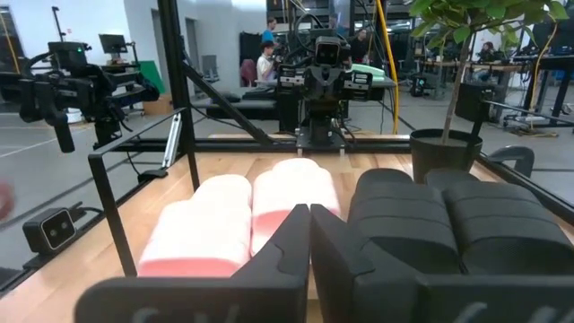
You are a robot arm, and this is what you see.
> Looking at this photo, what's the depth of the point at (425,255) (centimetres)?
about 25.7 cm
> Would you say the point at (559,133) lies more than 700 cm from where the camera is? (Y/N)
N
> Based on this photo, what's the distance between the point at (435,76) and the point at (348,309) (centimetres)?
about 548.5 cm
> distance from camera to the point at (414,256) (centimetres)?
about 26.1 cm
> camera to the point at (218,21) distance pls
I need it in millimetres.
about 4520 mm
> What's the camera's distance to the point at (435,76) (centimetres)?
about 475.5 cm
